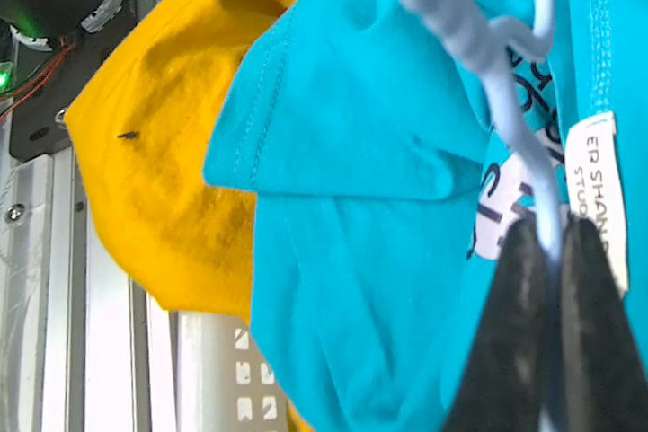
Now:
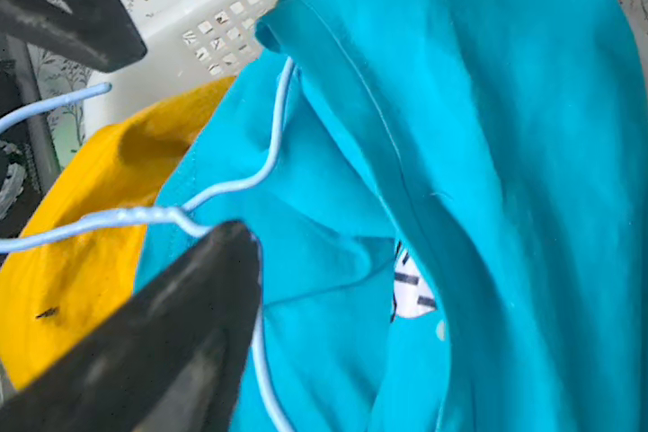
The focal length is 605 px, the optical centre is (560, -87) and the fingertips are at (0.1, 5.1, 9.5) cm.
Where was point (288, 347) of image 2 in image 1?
[353, 248]
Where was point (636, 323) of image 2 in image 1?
out of view
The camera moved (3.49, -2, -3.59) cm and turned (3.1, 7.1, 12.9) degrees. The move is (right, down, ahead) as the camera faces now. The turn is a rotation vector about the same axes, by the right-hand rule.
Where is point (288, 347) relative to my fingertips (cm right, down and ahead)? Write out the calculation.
Match in image 1: (353, 248)
Lens distortion: small
Corrected for the turn = (353, 248) rotated by (-3.1, -7.1, -12.9) degrees = (349, 359)
Shift in x = 349 - 288 = 61 px
Pixels from centre = 349 - 560 = -211 px
Depth = (focal length · move right - pixels from centre · move ahead) / shift = (605 · 3.49 - (-211) · (-3.59)) / 61 = (2111.45 - 757.49) / 61 = 1353.96 / 61 = 22.2 cm
Right of the camera ≈ -9.9 cm
Down from the camera ≈ 15.0 cm
From the fingertips = (right, down, depth) - fingertips = (-9.9, 15.0, 22.2) - (0.1, 5.1, 9.5) = (-10.0, 9.9, 12.7) cm
Between the fingers? no
